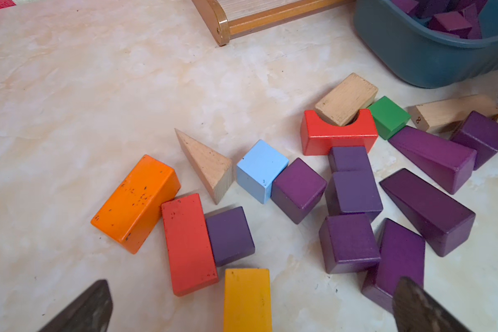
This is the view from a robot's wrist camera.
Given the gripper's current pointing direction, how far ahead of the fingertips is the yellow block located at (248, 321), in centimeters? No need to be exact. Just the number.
4
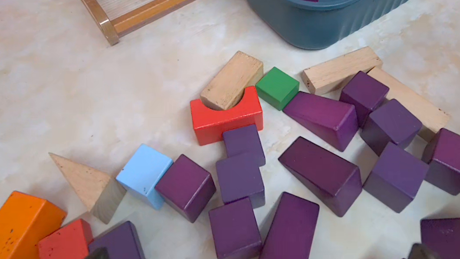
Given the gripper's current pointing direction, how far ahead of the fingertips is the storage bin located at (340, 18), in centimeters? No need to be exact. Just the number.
21
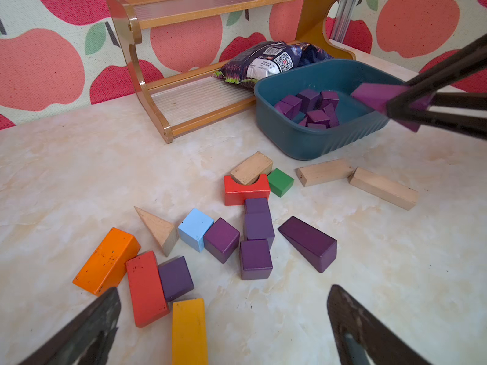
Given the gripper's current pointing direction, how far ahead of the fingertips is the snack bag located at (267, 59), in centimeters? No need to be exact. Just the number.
39
